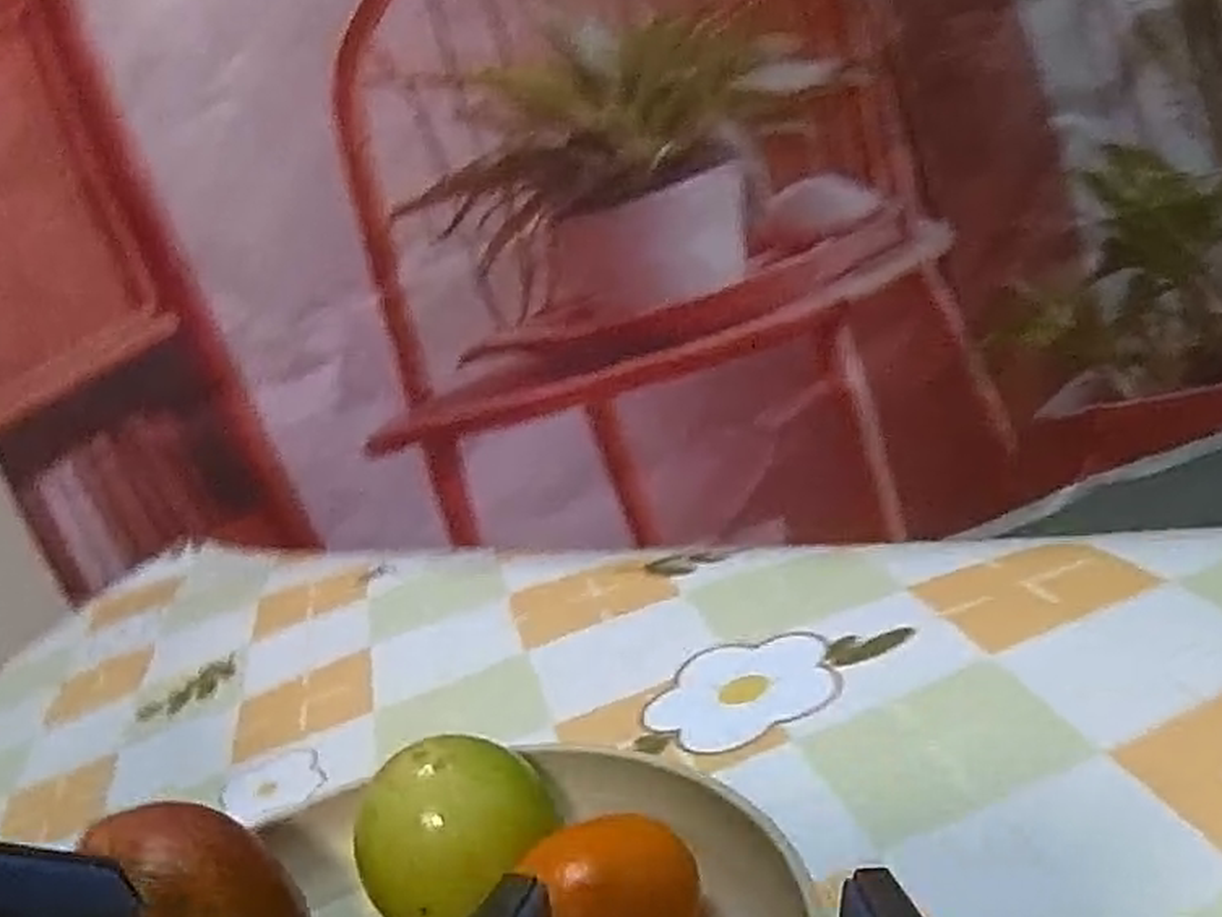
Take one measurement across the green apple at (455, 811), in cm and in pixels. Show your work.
Physical size ≈ 4.4 cm
Edges: (372, 902), (511, 750)
Apparent size = √((511 - 372)² + (902 - 750)²) = 206 px
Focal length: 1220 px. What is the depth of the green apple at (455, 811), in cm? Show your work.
Distance from the camera = focal length · physical size / apparent size = 1220 · 4.4 / 206 = 26.1 cm
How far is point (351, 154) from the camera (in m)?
0.776
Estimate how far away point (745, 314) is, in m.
0.877
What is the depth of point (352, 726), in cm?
38.6
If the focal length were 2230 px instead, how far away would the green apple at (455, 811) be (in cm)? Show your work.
Distance from the camera = focal length · physical size / apparent size = 2230 · 4.4 / 206 = 47.6 cm
